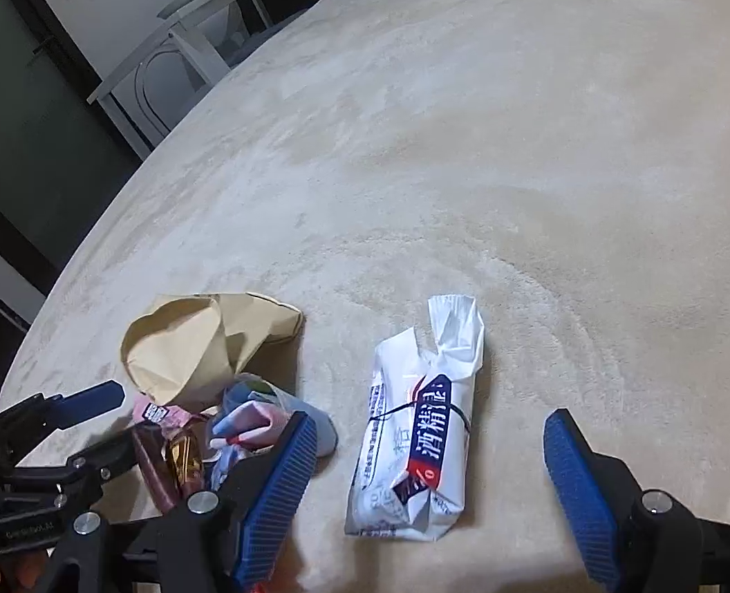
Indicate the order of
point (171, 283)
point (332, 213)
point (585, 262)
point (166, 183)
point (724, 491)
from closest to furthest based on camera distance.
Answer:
point (724, 491) → point (585, 262) → point (332, 213) → point (171, 283) → point (166, 183)

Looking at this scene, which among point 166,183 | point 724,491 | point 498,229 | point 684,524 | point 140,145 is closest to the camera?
point 684,524

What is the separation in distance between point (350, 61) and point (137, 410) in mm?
455

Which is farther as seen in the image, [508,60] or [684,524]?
[508,60]

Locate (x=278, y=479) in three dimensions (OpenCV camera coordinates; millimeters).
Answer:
(-20, 40, 86)

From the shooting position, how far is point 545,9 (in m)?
0.35

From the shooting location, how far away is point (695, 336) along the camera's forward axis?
11.8cm

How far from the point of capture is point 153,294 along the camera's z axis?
1.104ft

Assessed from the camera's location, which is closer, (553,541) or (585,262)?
(553,541)

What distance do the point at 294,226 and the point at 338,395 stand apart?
5.50 inches

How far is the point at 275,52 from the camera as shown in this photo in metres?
0.79

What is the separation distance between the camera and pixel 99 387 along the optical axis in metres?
0.24

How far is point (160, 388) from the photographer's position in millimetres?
157

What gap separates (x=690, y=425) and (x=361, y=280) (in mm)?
166

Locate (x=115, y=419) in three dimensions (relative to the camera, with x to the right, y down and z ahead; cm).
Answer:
(-18.7, 8.6, 26.4)

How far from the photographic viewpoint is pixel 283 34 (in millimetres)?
916

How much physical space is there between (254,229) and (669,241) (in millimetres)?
269

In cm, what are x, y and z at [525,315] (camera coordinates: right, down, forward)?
(6.4, 0.7, 16.0)

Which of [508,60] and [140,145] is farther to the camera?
[140,145]

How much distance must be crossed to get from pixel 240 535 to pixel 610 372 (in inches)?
5.00

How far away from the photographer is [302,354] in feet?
0.69

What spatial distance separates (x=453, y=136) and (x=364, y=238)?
9.2 cm

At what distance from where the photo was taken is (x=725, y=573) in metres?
0.04
